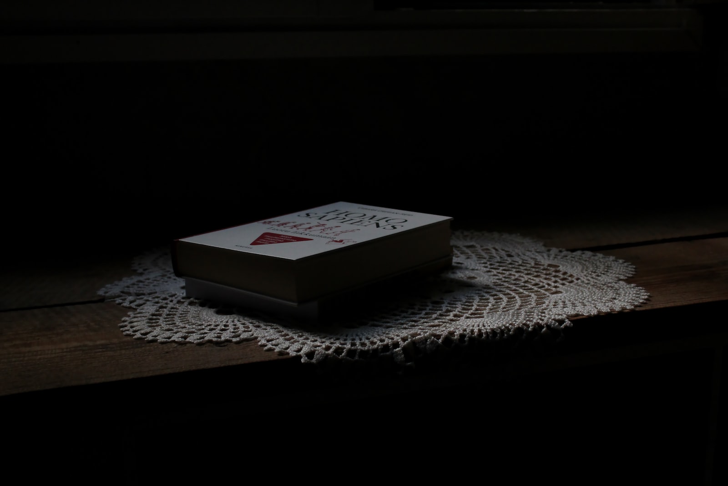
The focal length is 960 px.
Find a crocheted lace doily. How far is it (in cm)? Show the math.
Position in the image: (404, 323)
Edges: (120, 323), (640, 288)
Apparent size = √((640 - 120)² + (323 - 288)²) = 521 px
Real size ≈ 46.2 cm
Distance = focal length · real size / apparent size = 960 · 46.2 / 521 = 85.1 cm
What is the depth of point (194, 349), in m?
0.774
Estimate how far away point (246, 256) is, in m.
0.828
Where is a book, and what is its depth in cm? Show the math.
Position in the image: (311, 256)
Edges: (176, 273), (449, 238)
Apparent size = √((449 - 176)² + (273 - 238)²) = 275 px
Real size ≈ 24.7 cm
Distance = focal length · real size / apparent size = 960 · 24.7 / 275 = 86.2 cm
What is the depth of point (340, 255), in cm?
82.9
